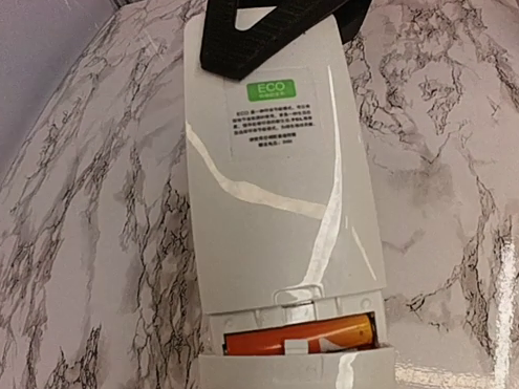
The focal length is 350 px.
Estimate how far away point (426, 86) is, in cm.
30.3
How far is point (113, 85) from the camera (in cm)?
42.7
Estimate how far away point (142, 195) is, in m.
0.323
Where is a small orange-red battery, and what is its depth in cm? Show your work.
Location: (346, 332)
Opposite edges: (227, 351), (372, 329)
Size in the image = sqrt((372 - 227)^2 + (351 - 329)^2) = 147 px
Actual size: about 4.2 cm
Distance = focal length * actual size / size in the image = 350 * 4.2 / 147 = 10.0 cm
